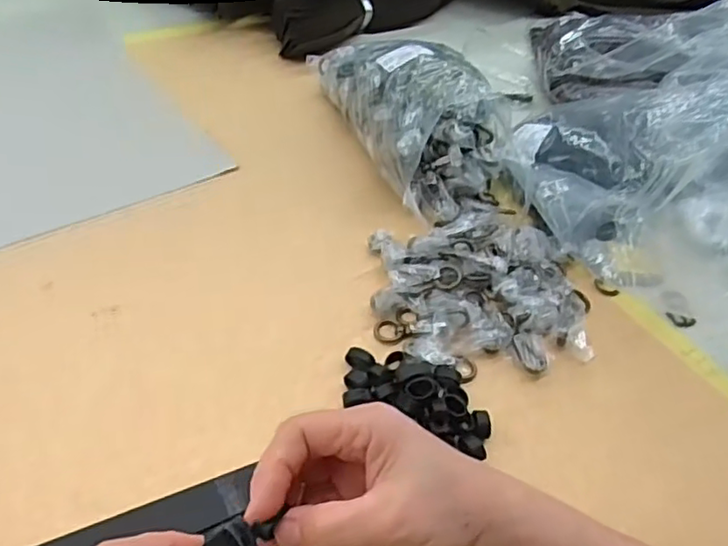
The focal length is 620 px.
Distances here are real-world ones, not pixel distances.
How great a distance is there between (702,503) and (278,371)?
319 millimetres

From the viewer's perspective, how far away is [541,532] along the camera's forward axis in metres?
0.318

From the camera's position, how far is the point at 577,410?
47.2 centimetres

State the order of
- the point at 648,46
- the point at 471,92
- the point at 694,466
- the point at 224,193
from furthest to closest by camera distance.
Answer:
the point at 648,46, the point at 224,193, the point at 471,92, the point at 694,466

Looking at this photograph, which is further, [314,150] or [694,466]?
[314,150]

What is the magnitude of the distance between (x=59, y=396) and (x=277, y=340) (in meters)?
0.155

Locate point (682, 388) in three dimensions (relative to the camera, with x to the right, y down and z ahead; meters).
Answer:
(0.253, 0.092, 0.497)

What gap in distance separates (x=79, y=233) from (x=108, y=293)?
0.079 m

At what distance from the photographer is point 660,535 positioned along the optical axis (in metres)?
0.431

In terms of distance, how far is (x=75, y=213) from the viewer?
558mm

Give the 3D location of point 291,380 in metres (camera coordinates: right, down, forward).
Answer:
(-0.053, 0.078, 0.457)

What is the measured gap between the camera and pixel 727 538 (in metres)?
0.434

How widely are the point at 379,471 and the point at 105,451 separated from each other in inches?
7.67

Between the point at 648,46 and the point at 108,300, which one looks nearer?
the point at 108,300

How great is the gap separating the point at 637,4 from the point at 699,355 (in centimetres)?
76.7

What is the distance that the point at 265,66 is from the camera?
75.8 cm

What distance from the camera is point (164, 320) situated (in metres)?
0.483

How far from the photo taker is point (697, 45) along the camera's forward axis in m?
0.700

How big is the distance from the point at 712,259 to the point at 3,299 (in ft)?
1.947

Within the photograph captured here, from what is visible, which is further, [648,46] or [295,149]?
[648,46]

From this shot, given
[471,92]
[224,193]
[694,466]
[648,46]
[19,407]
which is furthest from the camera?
[648,46]

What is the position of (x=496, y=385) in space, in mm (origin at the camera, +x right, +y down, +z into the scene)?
(100, 85, 473)

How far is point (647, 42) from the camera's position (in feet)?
2.417
